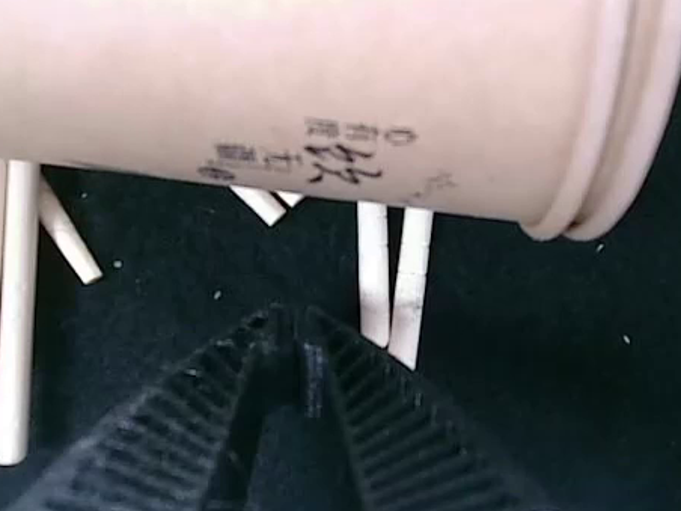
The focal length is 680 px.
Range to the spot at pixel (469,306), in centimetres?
About 13.6 cm.
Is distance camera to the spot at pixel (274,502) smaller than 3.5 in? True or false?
false
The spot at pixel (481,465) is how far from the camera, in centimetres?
It's about 9.3 cm away.
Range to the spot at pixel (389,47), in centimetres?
That's 8.4 cm.
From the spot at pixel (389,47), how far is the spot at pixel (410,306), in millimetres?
Estimated: 63 mm.
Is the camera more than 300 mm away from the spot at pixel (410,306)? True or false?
false
